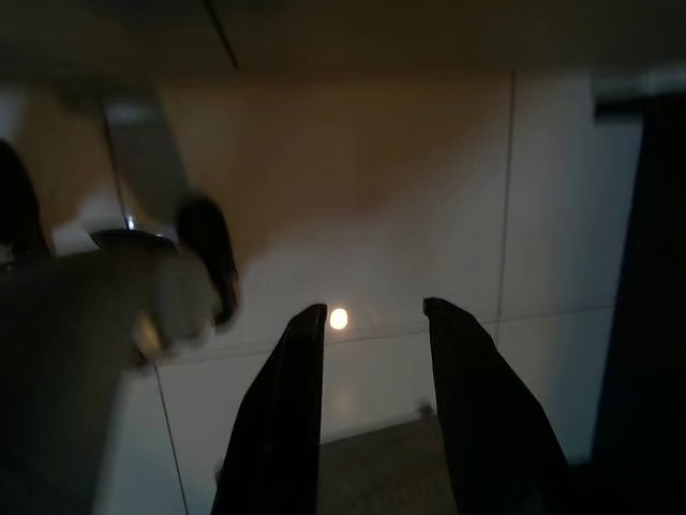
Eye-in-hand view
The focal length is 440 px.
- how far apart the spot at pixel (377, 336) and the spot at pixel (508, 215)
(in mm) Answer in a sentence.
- In the real scene, the spot at pixel (377, 336) and the spot at pixel (508, 215) are separated by 265 millimetres, point to point.
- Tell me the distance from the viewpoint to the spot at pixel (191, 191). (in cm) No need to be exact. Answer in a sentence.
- In this image, the depth of the spot at pixel (191, 191) is roughly 57 centimetres.
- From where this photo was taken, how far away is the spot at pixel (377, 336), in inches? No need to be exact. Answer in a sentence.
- Measured from the camera, the spot at pixel (377, 336) is 26 inches away.
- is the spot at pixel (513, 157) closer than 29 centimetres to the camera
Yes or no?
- No
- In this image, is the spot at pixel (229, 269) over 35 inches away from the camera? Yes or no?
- No
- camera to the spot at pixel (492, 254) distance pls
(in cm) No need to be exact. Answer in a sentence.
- Looking through the camera, the spot at pixel (492, 254) is about 65 centimetres away.
